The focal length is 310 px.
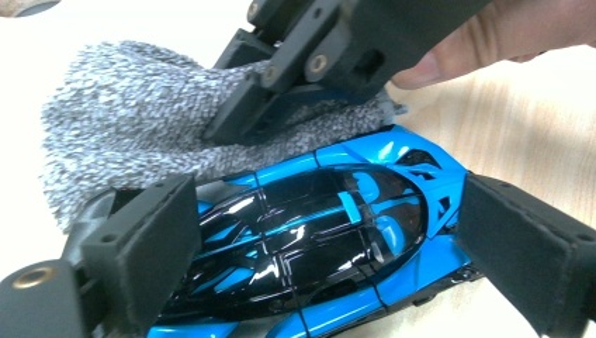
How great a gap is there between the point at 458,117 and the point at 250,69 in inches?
4.55

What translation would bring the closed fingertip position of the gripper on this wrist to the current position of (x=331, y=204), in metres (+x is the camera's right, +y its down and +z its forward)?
(0.002, 0.005, -0.007)

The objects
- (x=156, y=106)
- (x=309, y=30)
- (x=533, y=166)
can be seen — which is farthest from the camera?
(x=533, y=166)

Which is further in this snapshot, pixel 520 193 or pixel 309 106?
pixel 309 106

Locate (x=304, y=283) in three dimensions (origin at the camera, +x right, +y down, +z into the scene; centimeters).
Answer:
(0.2, 3.5, 9.4)

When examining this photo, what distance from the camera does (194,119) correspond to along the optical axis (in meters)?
0.121

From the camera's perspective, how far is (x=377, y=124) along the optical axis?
13.4 cm

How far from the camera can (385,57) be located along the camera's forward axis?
0.260 feet

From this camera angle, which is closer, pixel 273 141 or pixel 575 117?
pixel 273 141

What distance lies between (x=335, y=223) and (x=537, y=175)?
0.115 metres

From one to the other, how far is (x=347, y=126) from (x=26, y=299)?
0.113 meters

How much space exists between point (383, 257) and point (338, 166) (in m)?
0.037

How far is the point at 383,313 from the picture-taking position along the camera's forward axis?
0.097 metres

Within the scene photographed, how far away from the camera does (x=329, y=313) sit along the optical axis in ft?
0.307

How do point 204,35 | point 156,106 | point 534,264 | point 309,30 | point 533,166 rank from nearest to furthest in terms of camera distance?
1. point 534,264
2. point 309,30
3. point 156,106
4. point 533,166
5. point 204,35

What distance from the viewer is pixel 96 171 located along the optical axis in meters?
0.103

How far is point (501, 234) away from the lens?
0.071 metres

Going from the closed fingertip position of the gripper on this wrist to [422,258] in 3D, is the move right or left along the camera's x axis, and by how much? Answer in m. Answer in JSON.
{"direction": "right", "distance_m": 0.032}

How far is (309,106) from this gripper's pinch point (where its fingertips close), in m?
0.034

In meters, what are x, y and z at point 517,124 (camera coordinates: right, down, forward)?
(0.119, -0.024, 0.164)

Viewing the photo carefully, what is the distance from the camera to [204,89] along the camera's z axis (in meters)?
0.118

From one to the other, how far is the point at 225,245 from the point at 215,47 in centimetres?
14.1

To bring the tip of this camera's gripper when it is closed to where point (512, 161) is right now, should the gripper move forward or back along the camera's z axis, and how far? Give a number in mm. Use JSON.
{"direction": "forward", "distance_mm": 38}

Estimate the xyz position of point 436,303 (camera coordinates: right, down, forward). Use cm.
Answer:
(5.3, 5.2, 11.7)

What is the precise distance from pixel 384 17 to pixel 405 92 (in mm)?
109

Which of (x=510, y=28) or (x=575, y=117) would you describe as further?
(x=575, y=117)

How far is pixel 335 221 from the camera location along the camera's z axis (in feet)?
0.337
